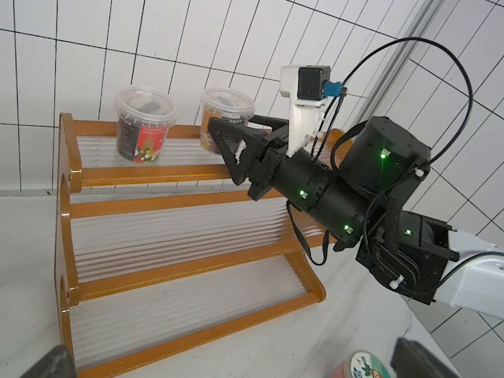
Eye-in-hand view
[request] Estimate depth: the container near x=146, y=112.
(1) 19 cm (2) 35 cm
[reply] (2)
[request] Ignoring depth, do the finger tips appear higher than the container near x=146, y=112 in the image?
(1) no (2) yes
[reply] (1)
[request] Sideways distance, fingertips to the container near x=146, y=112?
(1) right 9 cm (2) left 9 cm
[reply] (2)
